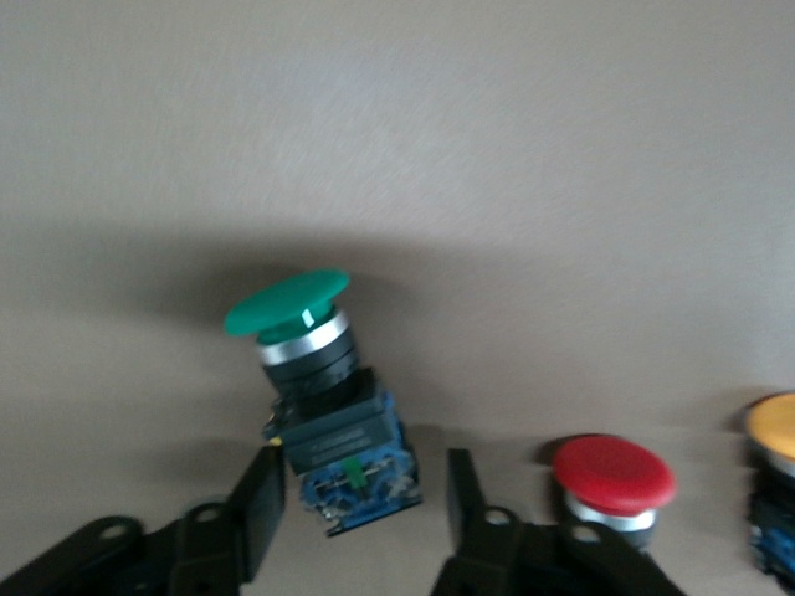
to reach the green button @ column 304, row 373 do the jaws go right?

nope

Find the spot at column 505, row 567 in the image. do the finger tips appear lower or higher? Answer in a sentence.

The finger tips are higher in the image.

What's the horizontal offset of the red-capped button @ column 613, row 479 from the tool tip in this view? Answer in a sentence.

The horizontal offset in the image from the tool tip to the red-capped button @ column 613, row 479 is 84 mm right.

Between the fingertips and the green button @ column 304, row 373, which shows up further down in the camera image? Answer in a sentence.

In the camera image, the fingertips appear further down.

